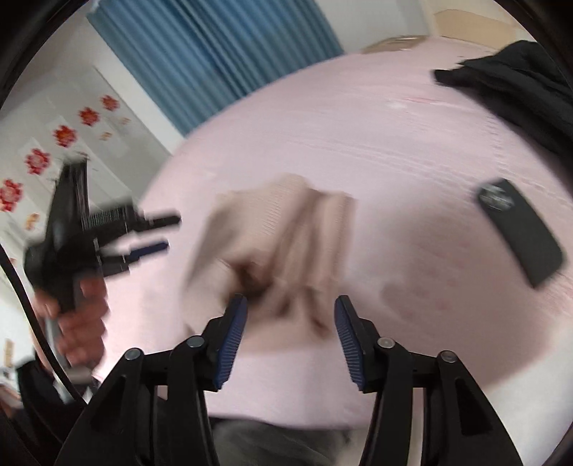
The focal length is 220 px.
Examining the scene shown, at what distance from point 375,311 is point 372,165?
0.722 ft

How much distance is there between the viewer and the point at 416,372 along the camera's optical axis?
0.060 meters

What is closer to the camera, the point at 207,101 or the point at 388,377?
the point at 388,377

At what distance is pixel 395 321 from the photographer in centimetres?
17.1

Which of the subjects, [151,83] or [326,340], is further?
[151,83]

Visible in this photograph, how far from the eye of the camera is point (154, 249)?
216mm

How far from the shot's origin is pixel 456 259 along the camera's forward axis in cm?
17.1

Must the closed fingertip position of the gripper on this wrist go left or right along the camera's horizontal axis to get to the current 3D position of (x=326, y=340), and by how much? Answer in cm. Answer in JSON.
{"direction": "right", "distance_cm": 3.3}

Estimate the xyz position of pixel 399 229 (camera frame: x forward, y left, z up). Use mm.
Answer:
(224, -121, 18)

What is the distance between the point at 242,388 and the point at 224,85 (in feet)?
7.535

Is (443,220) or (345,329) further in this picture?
(443,220)

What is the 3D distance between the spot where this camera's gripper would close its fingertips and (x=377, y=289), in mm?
108

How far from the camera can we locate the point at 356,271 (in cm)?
22.1

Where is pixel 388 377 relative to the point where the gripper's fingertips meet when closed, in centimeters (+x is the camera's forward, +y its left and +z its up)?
(-7.3, -3.0, -0.6)

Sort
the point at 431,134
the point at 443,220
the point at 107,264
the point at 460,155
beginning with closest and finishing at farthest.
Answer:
the point at 107,264 < the point at 443,220 < the point at 460,155 < the point at 431,134

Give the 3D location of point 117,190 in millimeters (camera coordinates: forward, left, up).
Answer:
(1527, 1573, 502)

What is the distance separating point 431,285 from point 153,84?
262.4 centimetres

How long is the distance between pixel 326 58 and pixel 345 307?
86.42 inches

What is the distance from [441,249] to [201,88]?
2.347 m

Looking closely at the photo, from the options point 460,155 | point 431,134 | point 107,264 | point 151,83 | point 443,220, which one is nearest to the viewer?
point 107,264

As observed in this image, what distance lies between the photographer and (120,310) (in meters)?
0.439

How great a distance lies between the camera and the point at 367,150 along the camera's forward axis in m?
0.330

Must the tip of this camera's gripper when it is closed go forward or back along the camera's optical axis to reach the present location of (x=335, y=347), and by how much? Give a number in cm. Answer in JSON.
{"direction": "forward", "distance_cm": 5.6}

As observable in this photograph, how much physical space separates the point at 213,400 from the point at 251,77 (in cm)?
222.4

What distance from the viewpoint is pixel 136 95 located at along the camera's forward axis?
1.588 meters

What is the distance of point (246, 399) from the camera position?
0.188 m

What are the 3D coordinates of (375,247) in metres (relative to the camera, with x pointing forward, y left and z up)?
(0.226, -0.092, -0.003)
